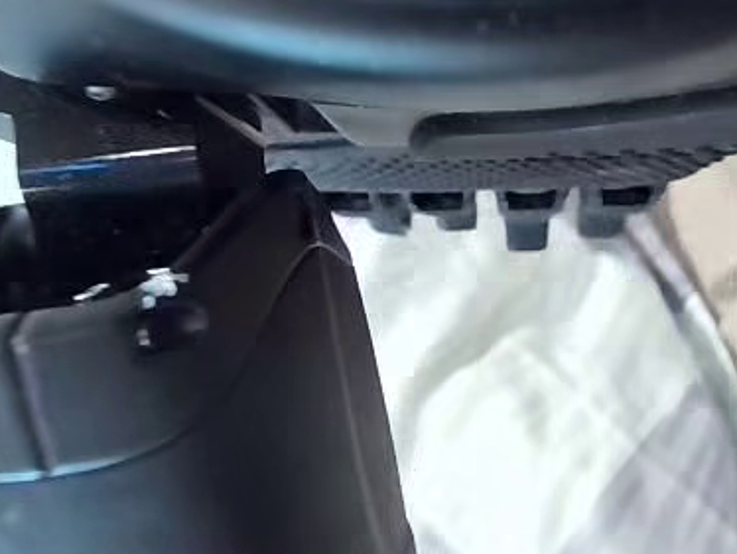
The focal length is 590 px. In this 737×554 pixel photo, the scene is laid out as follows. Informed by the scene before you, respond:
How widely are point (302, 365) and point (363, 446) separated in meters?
0.015

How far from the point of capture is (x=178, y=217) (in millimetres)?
62

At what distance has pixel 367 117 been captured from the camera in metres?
0.063

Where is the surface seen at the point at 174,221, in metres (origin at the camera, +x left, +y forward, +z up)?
(0.020, 0.063, 0.006)

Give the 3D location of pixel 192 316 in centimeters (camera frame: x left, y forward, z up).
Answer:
(1.5, 5.2, -0.3)

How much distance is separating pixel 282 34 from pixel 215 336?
0.026 metres

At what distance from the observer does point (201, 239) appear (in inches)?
2.23

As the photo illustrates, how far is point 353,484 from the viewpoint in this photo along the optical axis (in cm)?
6.8

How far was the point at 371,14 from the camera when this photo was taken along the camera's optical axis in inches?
1.94

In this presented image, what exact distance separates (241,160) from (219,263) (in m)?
0.016

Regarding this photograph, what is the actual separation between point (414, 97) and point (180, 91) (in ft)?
0.077

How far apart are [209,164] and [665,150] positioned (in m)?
0.051

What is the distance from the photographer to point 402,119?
63 mm

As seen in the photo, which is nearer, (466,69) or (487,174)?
(466,69)

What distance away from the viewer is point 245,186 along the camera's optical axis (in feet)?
0.216

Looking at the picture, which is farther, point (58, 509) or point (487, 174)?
point (487, 174)

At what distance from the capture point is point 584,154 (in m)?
0.069

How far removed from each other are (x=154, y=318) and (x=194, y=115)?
2.2cm

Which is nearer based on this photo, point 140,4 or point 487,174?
point 140,4

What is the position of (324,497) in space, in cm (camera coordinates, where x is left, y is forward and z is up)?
(0.4, 6.3, -2.3)

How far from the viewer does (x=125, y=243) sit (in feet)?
0.208
